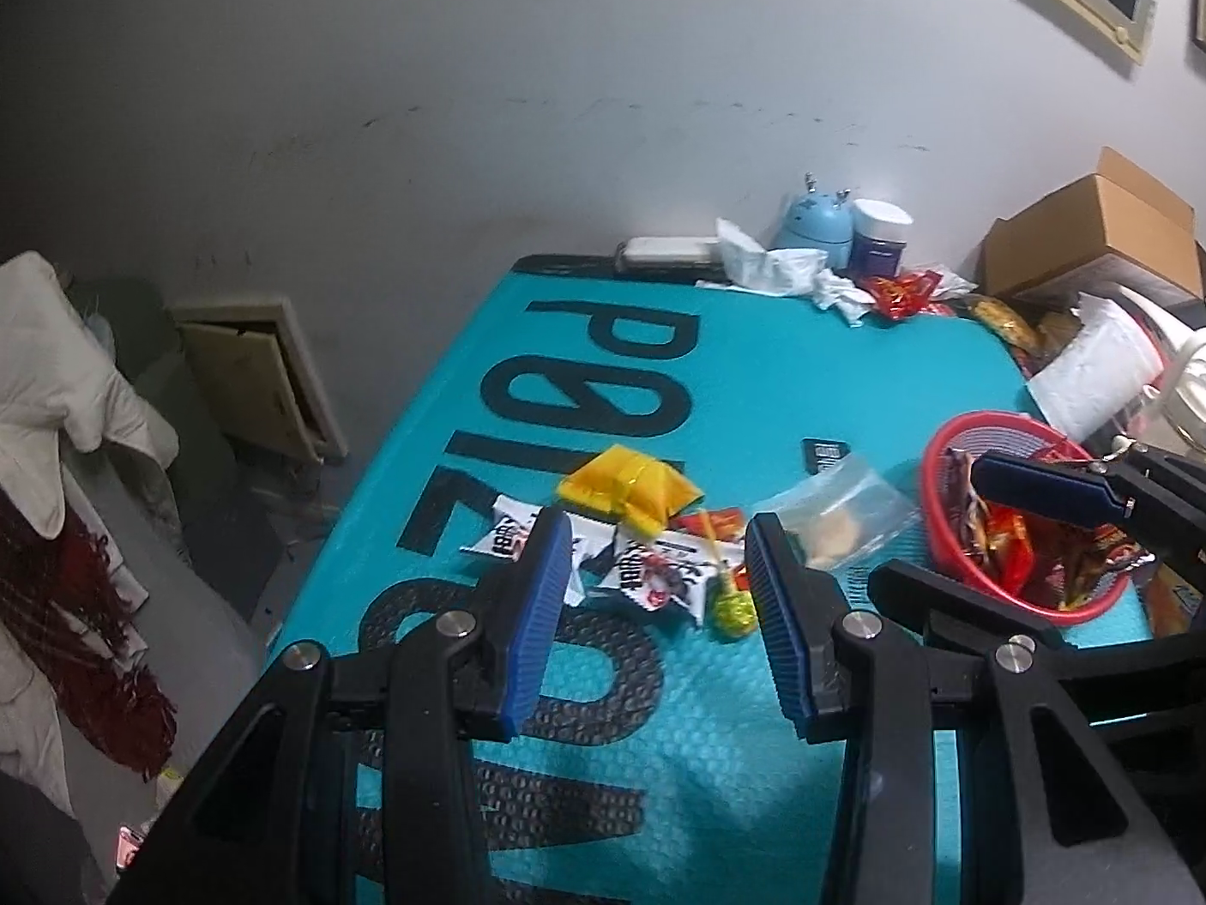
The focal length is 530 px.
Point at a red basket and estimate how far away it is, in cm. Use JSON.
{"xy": [981, 433], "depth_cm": 33.5}
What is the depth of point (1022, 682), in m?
0.06
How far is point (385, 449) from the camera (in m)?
0.35
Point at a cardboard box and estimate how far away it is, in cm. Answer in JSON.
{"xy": [1082, 217], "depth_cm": 39.5}
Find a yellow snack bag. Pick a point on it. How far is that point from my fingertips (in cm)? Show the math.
Where the fingertips would meet: at (651, 525), depth ≈ 13.1 cm
Yellow snack bag: at (624, 484), depth ≈ 30.9 cm
Forward = object depth - fingertip depth = 30.9 - 13.1 = 17.8 cm
Right of the fingertips ≈ -1.6 cm
Down from the fingertips ≈ 2.2 cm
Total distance = √(forward² + right² + down²) = √(17.8² + (-1.6)² + 2.2²) = 18.0 cm
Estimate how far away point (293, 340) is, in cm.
75.2
